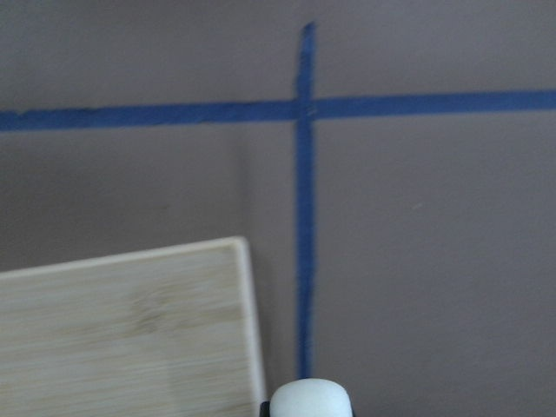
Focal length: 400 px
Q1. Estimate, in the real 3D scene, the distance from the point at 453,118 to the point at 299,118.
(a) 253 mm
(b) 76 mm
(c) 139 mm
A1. (b) 76 mm

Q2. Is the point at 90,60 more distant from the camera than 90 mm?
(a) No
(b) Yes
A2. (b) Yes

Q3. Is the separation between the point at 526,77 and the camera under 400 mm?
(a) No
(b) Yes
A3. (b) Yes

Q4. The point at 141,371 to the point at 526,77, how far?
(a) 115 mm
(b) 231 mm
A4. (b) 231 mm

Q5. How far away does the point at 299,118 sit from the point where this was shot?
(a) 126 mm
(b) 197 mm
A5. (b) 197 mm

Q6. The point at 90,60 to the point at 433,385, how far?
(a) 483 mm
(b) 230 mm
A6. (b) 230 mm

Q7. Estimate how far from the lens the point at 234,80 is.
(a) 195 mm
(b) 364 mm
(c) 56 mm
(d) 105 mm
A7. (a) 195 mm

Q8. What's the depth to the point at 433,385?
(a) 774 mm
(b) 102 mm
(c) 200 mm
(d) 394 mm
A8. (c) 200 mm

